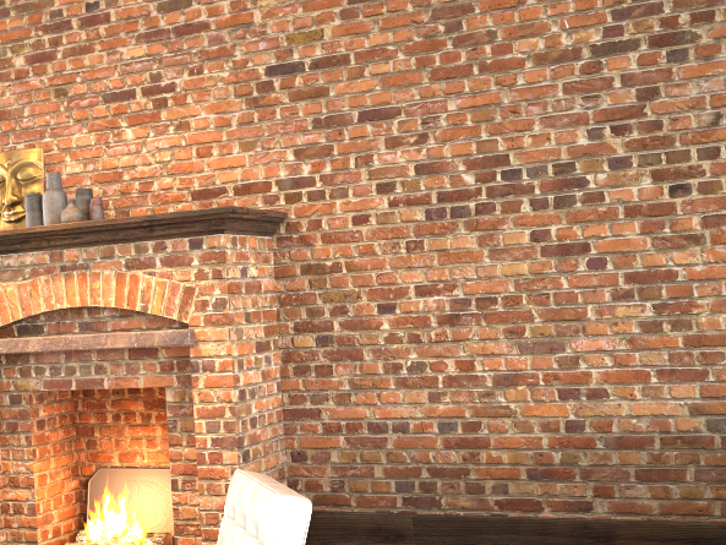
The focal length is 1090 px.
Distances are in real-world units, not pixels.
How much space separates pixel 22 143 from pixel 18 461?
1.91 meters

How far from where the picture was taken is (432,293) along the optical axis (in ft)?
18.1

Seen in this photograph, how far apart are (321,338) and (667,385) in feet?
5.74

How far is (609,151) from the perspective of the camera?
522 cm

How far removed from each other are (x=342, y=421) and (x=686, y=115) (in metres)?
2.25

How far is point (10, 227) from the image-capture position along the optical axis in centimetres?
638

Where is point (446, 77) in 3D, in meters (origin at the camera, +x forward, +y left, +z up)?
(5.51, -0.41, 0.97)

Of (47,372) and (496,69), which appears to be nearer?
(496,69)

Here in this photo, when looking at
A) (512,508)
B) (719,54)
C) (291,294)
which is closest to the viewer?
(719,54)

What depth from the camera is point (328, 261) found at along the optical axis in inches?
225

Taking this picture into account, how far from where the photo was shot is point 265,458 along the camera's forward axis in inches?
220

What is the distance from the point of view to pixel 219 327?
535cm

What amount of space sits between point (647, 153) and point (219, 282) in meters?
2.11

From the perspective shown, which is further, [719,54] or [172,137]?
[172,137]

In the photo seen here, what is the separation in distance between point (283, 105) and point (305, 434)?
176cm

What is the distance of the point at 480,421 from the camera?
5434 mm

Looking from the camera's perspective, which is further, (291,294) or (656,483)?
(291,294)

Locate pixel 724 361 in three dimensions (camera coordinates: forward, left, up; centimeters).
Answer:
(504, -163, -41)

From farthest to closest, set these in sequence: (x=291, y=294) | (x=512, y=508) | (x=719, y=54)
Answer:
1. (x=291, y=294)
2. (x=512, y=508)
3. (x=719, y=54)

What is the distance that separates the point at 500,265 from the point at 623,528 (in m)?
1.38

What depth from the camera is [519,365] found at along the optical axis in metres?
5.37

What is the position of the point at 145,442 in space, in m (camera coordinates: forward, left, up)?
(6.10, 1.24, -0.97)

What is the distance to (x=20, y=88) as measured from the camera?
6451 millimetres
